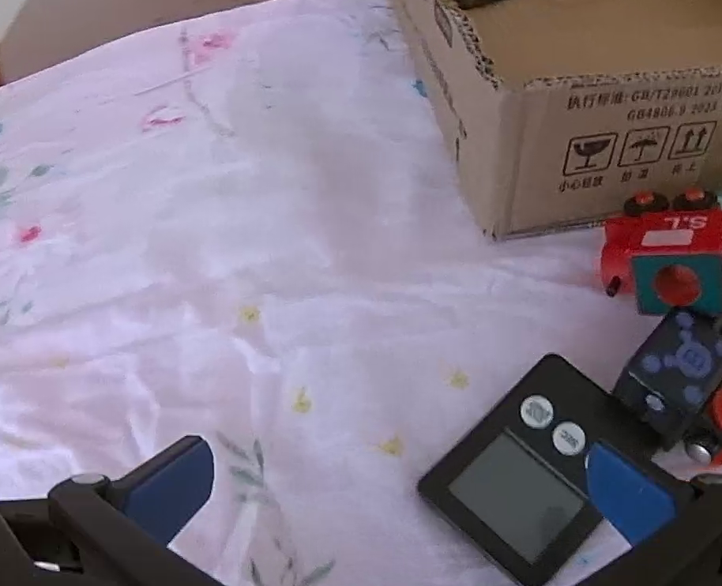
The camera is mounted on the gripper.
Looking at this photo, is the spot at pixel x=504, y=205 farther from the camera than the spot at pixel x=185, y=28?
no

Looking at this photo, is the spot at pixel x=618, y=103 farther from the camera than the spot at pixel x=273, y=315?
no

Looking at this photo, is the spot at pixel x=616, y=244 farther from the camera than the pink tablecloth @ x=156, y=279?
no

